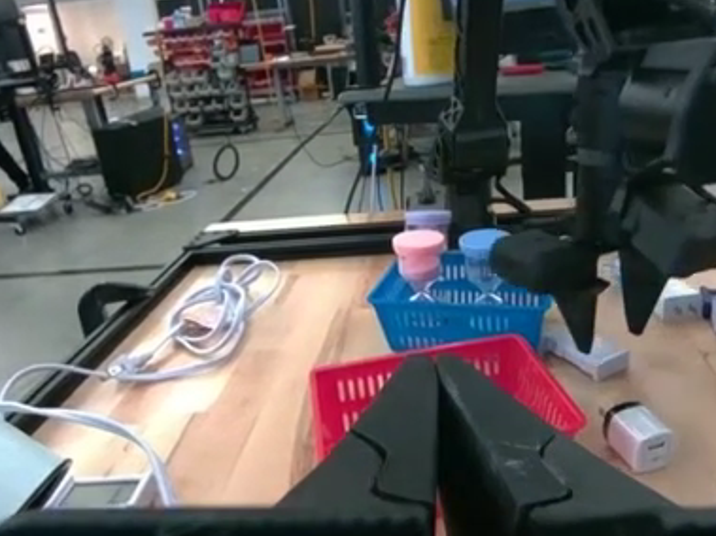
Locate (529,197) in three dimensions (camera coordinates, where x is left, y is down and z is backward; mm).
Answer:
(-300, -123, -1055)

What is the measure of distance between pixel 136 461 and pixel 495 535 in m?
0.43

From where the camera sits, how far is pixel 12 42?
12.063 feet

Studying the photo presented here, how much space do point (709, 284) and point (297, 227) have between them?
0.51 metres

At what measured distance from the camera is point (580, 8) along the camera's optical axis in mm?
372

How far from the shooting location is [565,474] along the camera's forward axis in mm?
64

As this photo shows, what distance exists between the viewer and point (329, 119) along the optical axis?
17.225 ft

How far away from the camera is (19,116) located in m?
3.87

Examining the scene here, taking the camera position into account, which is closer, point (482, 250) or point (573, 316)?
point (573, 316)

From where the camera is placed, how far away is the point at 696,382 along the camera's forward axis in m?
0.45

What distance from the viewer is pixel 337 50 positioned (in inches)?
193.78

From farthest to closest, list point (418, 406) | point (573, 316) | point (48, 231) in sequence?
1. point (48, 231)
2. point (573, 316)
3. point (418, 406)

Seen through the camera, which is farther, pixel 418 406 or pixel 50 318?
pixel 50 318

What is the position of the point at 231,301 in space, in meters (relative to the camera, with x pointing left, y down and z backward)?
(0.131, 0.034, -0.643)

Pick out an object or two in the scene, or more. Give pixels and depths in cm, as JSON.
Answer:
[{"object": "loose plug", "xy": [639, 436], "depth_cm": 36.2}]

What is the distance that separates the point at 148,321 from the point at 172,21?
4.72 metres

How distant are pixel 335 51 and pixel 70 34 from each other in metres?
2.07

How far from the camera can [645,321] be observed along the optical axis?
462 mm
